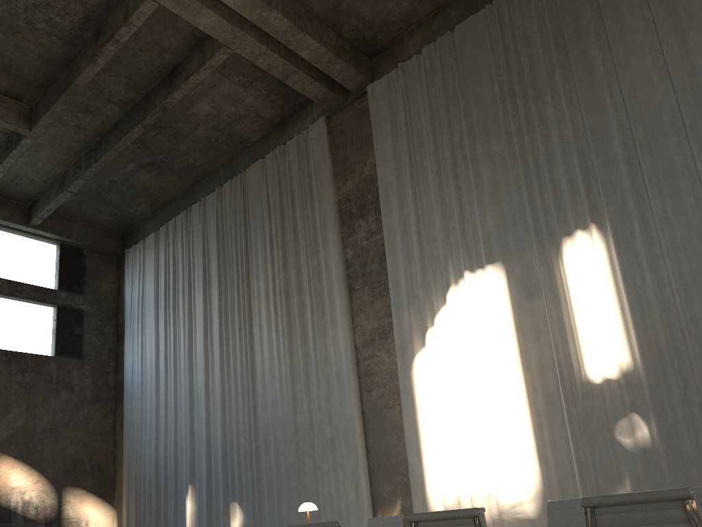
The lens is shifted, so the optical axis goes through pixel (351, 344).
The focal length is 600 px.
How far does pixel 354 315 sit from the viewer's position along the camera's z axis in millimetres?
10760

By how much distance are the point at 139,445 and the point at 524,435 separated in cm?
987

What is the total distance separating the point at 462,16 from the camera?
10.1 m

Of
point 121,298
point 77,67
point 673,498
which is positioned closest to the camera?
point 673,498

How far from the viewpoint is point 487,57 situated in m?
9.48

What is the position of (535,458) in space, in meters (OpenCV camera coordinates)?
(2.43, 1.49, 7.96)

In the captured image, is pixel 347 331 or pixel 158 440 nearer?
pixel 347 331

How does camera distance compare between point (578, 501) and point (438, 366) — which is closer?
point (578, 501)

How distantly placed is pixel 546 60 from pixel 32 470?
1353 cm

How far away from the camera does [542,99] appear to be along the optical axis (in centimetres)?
873

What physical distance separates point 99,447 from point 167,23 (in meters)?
10.1

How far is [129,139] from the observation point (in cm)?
1224

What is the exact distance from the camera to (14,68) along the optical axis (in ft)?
35.7

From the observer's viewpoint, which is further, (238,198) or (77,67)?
(238,198)

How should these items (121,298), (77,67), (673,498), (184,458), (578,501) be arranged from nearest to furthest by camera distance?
(673,498) → (578,501) → (77,67) → (184,458) → (121,298)

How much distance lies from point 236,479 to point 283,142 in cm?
711

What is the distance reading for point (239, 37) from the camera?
32.7ft

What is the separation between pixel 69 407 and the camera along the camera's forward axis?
49.4ft

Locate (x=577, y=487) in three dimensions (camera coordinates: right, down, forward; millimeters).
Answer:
(2854, 1794, 7590)

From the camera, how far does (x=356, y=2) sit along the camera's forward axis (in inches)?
400

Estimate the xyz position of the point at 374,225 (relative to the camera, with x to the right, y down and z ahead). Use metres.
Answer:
(0.42, -2.13, 10.76)

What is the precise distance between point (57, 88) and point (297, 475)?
329 inches

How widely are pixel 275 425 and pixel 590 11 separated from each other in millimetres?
8371
